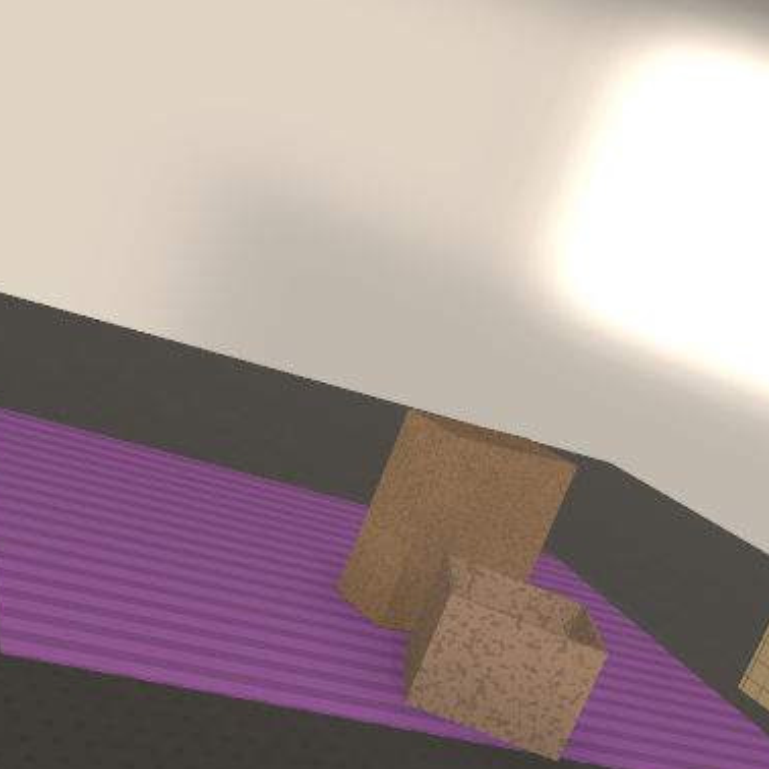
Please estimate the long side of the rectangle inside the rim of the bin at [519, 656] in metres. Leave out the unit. 0.061
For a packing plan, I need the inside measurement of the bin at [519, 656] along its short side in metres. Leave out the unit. 0.054
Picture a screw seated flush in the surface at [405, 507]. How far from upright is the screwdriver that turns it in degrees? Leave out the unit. 90
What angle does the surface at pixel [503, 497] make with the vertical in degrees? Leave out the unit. 0
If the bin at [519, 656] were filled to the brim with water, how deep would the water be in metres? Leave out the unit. 0.047
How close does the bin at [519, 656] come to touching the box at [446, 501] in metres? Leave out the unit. 0.018
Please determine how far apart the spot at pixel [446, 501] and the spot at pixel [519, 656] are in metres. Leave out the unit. 0.091
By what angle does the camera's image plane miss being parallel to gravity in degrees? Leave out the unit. 8
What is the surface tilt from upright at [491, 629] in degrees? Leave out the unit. 0
